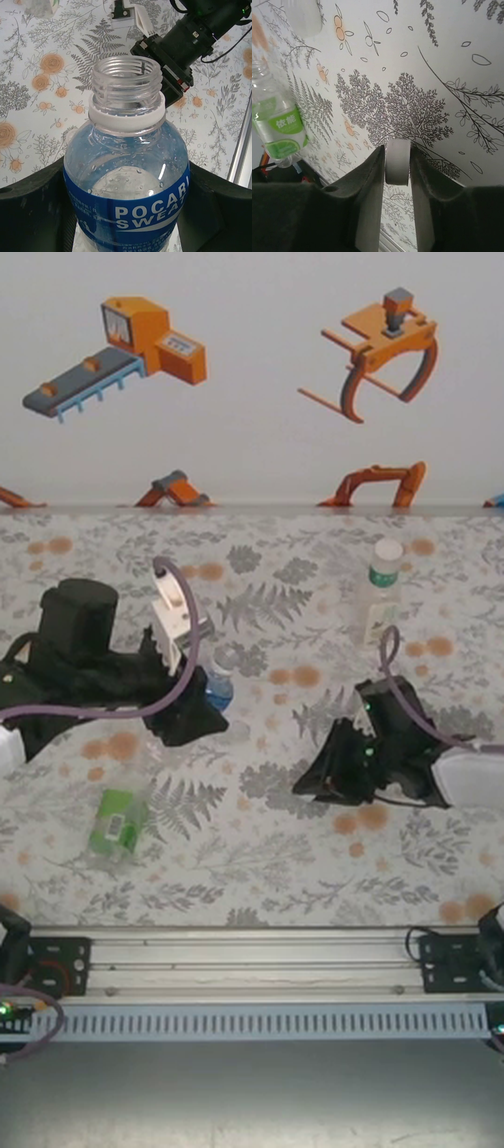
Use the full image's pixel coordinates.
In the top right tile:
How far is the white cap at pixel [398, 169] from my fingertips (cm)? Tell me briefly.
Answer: About 1.8 centimeters from the white cap at pixel [398, 169].
